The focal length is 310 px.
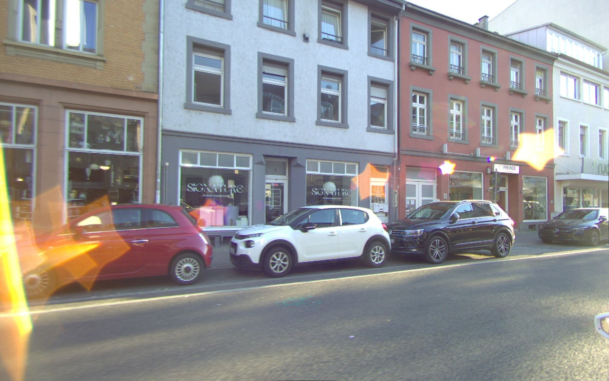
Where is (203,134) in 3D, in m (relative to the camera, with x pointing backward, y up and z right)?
(-10.02, 1.80, -3.33)

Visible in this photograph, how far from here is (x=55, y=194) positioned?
8415 millimetres

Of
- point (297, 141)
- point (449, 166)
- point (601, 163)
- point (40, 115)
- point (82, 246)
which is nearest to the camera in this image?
point (82, 246)

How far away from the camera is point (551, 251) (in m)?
9.81

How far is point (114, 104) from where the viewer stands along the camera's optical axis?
900 cm

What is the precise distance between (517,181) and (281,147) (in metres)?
13.9

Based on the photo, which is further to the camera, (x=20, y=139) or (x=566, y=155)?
(x=566, y=155)

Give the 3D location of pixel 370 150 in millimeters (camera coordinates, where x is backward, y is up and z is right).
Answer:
(-12870, 1653, 2636)

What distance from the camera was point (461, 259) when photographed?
27.4 ft

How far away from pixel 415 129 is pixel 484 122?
17.7 ft

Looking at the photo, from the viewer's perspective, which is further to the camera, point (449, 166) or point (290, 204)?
point (449, 166)

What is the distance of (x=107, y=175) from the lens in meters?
16.8

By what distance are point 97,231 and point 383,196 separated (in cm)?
1064

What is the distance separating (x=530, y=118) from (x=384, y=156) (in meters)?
10.9

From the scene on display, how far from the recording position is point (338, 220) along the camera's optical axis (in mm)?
7160

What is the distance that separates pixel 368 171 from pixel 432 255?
524 centimetres

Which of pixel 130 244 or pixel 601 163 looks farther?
pixel 601 163

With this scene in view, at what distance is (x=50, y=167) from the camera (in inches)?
328

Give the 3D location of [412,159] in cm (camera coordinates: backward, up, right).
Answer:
(-1392, 144, 469)

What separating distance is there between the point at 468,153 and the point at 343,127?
733cm

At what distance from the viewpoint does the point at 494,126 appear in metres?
16.5

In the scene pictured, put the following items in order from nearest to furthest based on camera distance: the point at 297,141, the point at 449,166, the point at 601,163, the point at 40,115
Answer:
the point at 40,115 < the point at 297,141 < the point at 449,166 < the point at 601,163

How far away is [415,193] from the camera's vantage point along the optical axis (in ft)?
47.4
